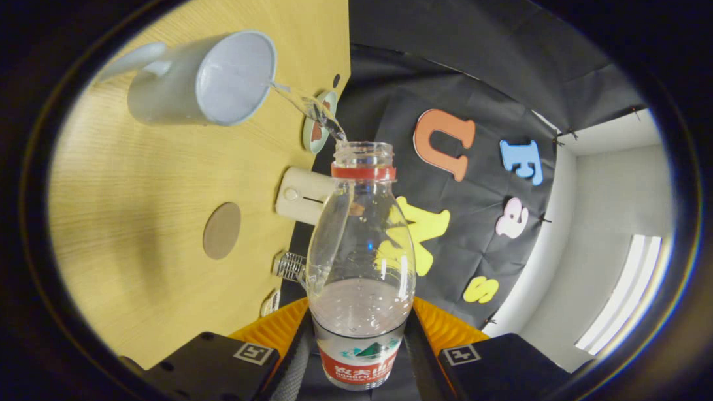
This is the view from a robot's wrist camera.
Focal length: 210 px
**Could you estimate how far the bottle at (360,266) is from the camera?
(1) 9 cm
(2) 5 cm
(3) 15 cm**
(1) 9 cm

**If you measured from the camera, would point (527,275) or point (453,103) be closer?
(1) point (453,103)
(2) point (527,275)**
(1) point (453,103)

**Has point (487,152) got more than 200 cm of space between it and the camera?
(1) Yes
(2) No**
(2) No

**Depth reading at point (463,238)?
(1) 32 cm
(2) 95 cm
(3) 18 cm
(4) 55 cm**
(2) 95 cm

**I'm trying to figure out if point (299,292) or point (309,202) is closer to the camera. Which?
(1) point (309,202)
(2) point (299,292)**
(1) point (309,202)

